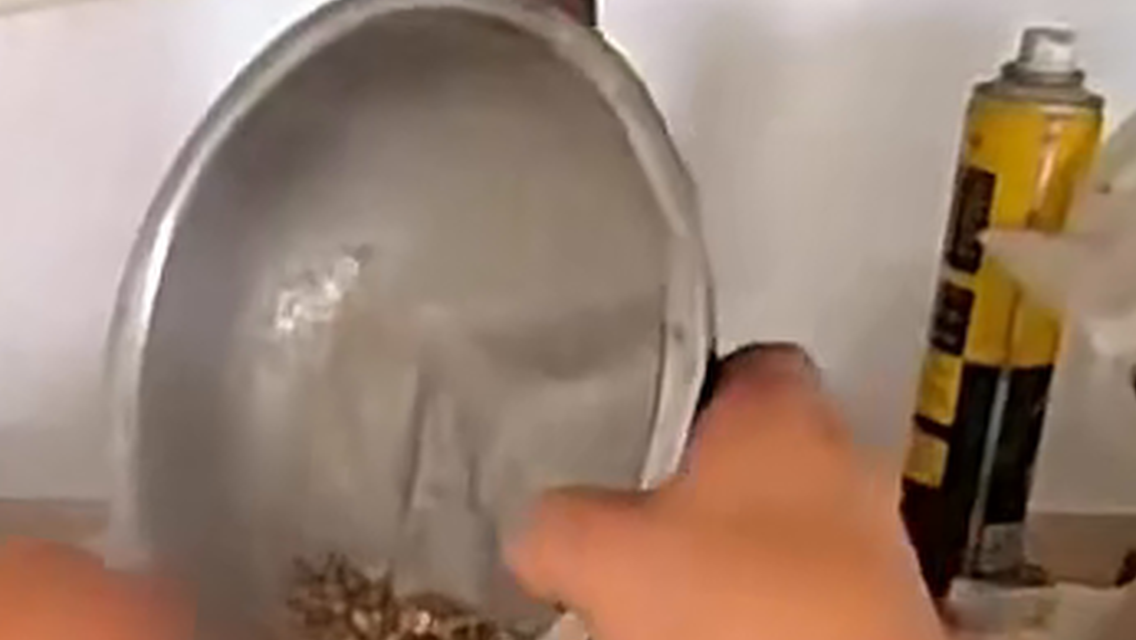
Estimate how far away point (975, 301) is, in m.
0.719
